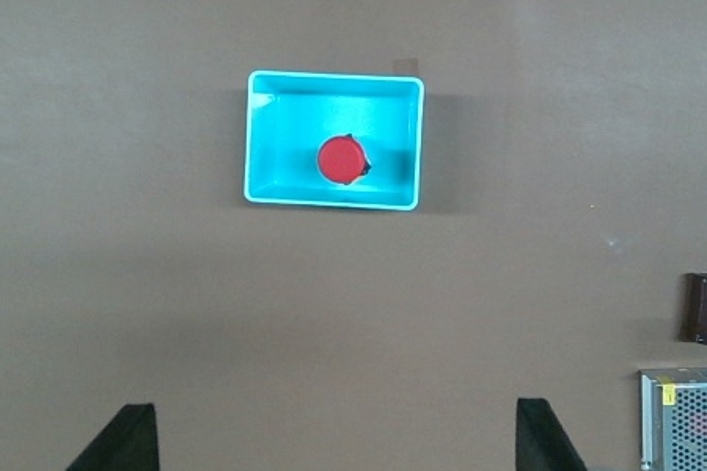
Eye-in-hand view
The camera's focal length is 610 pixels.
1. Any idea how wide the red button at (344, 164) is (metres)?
About 0.037 metres
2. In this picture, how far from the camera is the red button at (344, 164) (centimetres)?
About 49.9 centimetres
